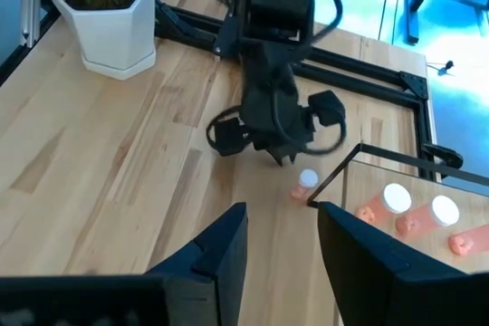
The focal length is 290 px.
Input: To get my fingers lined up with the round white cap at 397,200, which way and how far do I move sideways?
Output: right: 11.2 cm
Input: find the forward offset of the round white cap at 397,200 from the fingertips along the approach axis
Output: ~13.7 cm
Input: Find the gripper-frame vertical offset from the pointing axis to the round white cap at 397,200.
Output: down: 6.8 cm
